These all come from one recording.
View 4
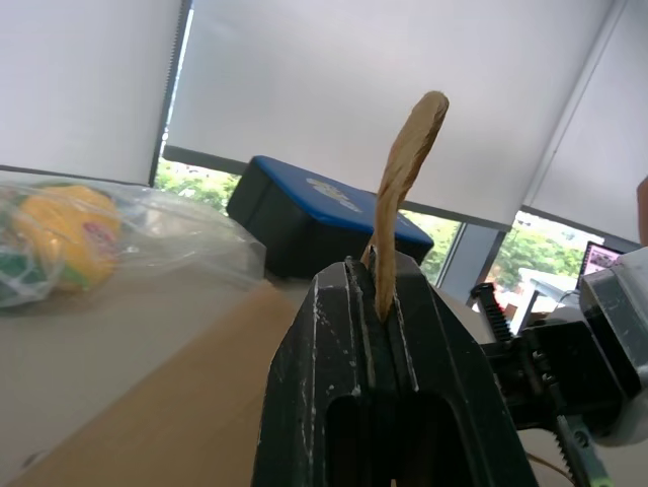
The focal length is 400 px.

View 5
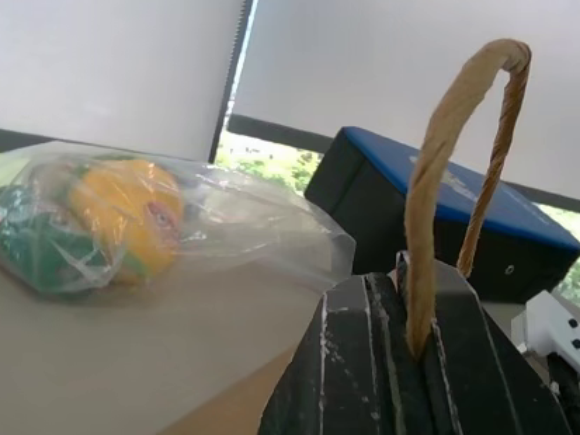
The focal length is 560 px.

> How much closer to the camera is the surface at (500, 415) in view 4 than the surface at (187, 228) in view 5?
44.2 cm
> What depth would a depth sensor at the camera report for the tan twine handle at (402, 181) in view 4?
approx. 6.9 cm
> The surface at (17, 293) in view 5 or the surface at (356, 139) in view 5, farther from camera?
the surface at (356, 139) in view 5
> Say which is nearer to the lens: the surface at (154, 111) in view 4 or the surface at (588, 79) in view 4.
the surface at (154, 111) in view 4
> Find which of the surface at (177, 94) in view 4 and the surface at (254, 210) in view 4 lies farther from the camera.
the surface at (177, 94) in view 4
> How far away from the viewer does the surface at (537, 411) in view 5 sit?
approx. 5.7 cm
